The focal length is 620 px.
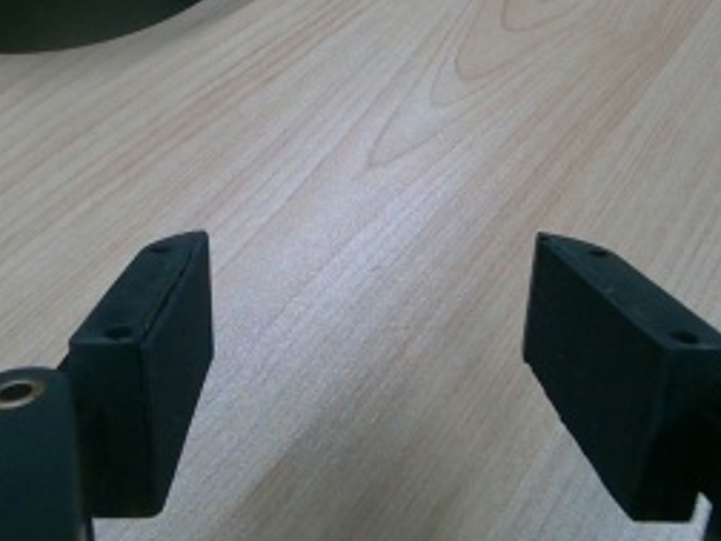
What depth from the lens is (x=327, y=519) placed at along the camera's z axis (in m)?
0.121

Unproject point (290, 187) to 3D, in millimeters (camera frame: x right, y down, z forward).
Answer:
(-19, -22, 166)

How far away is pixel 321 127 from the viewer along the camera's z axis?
0.585 ft

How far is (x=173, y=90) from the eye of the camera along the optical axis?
185 mm

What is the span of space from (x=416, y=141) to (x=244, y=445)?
0.313 feet

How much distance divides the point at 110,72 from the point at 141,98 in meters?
0.017

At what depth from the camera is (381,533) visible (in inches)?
4.72

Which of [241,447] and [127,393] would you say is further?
[241,447]

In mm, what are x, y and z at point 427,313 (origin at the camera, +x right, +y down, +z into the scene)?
(15, 10, 146)

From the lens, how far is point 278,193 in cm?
16.5

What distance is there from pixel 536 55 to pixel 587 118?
0.099ft

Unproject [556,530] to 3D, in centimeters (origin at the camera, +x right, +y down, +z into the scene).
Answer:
(3.7, 4.9, 12.2)

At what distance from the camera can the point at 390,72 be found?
192 mm

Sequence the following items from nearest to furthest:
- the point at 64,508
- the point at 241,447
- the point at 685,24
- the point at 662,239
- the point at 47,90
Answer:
1. the point at 64,508
2. the point at 241,447
3. the point at 662,239
4. the point at 47,90
5. the point at 685,24

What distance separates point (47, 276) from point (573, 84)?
159 millimetres

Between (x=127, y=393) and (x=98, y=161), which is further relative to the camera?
(x=98, y=161)

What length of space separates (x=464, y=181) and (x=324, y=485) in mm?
87

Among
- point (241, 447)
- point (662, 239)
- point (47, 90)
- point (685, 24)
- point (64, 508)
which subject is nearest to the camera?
point (64, 508)

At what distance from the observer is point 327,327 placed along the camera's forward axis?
0.470ft

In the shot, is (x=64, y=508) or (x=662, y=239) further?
(x=662, y=239)

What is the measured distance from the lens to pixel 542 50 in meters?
0.199

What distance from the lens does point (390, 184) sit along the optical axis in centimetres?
16.7

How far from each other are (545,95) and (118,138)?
12.7 centimetres
